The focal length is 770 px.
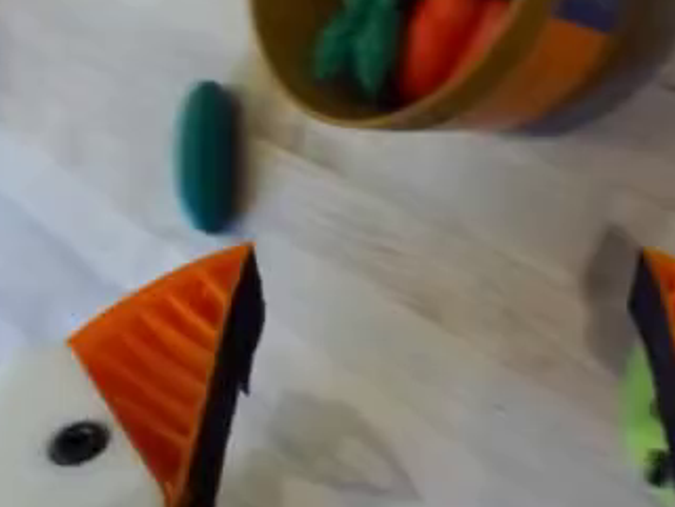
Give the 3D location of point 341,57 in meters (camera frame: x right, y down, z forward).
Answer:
(0.002, -0.081, 0.321)

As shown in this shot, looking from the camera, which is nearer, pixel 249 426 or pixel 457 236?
pixel 457 236

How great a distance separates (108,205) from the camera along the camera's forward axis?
589 mm

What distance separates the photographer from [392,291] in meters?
0.398

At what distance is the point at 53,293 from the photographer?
635 mm

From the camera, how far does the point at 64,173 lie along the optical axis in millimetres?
636

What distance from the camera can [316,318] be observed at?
17.14 inches

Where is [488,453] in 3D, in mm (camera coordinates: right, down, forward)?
(71, 93, 355)

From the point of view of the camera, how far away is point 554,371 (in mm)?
332

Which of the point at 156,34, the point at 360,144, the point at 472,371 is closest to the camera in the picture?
the point at 472,371

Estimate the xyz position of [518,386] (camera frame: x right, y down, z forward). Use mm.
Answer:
(82, 61, 345)

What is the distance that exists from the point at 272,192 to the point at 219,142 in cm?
4.6

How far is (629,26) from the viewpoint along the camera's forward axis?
311 mm

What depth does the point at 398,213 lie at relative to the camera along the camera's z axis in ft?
1.301

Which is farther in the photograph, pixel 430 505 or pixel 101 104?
pixel 101 104

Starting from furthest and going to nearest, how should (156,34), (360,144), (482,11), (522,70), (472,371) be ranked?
1. (156,34)
2. (360,144)
3. (472,371)
4. (482,11)
5. (522,70)

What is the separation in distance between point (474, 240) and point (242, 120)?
19.0 cm

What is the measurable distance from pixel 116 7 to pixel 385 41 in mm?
356

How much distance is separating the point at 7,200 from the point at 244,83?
317 millimetres

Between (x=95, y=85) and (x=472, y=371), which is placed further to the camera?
(x=95, y=85)

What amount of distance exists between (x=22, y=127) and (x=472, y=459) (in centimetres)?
51.0

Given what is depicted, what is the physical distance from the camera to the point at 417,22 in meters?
0.303
